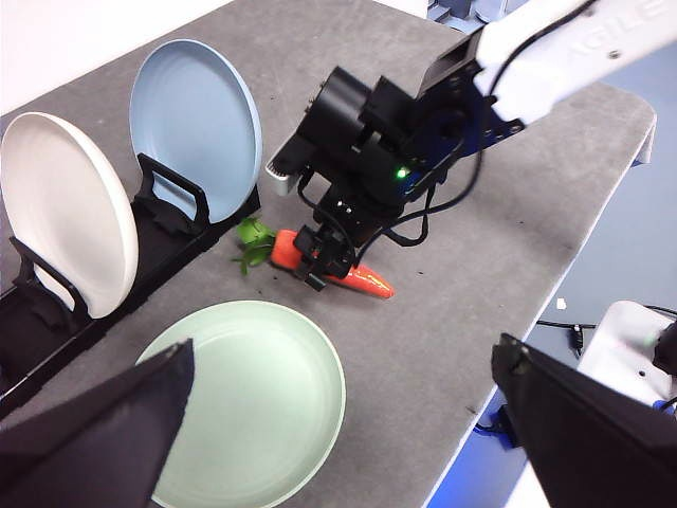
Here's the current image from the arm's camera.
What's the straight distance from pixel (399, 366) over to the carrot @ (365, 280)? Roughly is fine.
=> Straight line: 10 centimeters.
